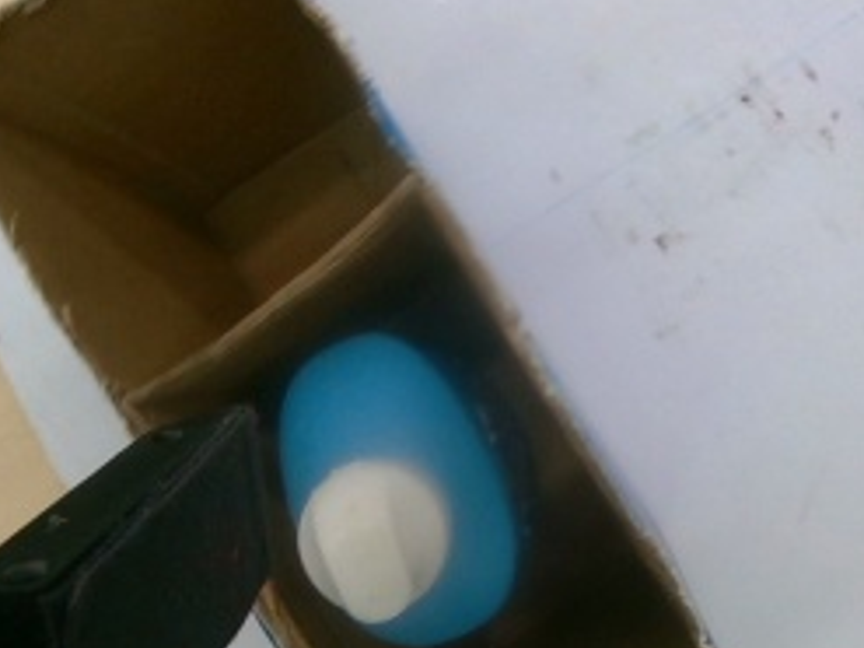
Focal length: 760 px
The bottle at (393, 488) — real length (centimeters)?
Around 8.1cm long.

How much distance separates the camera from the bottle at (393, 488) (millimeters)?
The bottle at (393, 488) sits about 157mm away.

